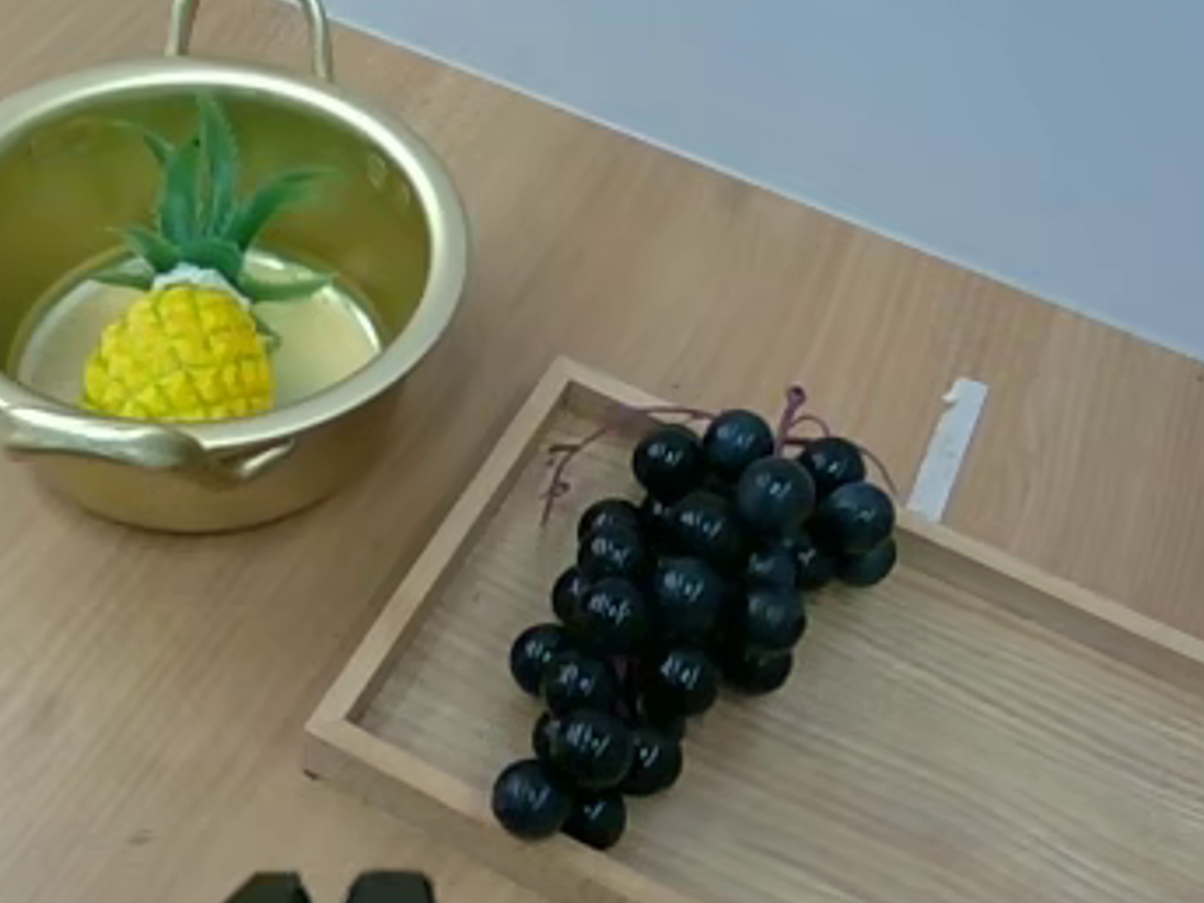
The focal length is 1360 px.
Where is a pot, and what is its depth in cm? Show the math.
Position in the image: (33, 190)
Endpoints: (53, 81), (346, 479)
Size in pixels = √((346 − 53)² + (479 − 81)²) = 494 px
True size ≈ 15.9 cm
Depth = focal length × true size ÷ size in pixels = 1360 × 15.9 ÷ 494 = 43.8 cm
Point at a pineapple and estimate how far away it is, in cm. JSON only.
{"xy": [180, 355], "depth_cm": 39.4}
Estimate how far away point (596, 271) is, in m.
0.509
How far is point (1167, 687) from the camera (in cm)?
41.6
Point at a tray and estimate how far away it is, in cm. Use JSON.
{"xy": [1006, 855], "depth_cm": 38.0}
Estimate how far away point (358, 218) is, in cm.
45.4
